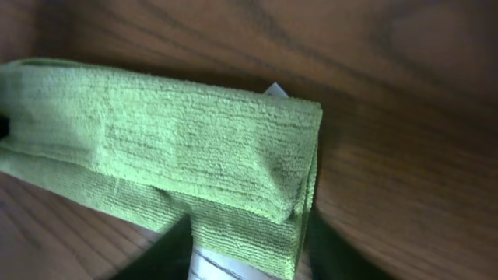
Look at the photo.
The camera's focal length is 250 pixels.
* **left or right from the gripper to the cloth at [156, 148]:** Left.
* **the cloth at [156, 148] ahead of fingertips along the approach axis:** 72 mm.
